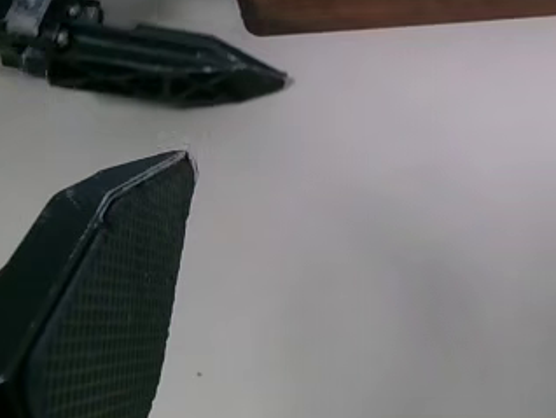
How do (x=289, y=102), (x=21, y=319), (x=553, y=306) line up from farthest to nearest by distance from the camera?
(x=289, y=102) → (x=553, y=306) → (x=21, y=319)

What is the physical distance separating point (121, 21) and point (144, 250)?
222 mm

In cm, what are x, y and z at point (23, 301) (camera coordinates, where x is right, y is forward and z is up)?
(-2.3, 6.7, -0.8)

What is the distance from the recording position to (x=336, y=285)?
194 millimetres

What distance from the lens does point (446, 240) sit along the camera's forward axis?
195 millimetres

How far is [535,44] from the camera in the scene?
0.24 metres

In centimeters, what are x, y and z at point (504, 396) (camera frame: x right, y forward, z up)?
(5.4, 16.5, -4.5)

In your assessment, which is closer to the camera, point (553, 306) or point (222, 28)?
point (553, 306)

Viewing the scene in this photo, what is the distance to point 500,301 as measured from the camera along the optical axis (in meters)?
0.18

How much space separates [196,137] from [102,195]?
0.16 meters

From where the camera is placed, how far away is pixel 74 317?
0.228 ft

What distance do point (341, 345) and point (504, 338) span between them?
42mm

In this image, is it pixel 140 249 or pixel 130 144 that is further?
pixel 130 144

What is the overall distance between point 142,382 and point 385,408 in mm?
100

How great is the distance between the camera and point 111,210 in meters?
0.08

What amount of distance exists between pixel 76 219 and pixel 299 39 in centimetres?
19.8

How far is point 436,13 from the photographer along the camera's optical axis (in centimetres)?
25.1

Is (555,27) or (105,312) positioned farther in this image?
(555,27)

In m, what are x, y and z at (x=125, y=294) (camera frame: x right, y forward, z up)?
(-0.016, 0.080, -0.009)

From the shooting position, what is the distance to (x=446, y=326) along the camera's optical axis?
180mm

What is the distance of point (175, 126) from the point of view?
24.4 centimetres

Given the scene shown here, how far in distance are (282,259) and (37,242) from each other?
0.13 metres

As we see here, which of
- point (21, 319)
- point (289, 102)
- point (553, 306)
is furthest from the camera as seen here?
point (289, 102)
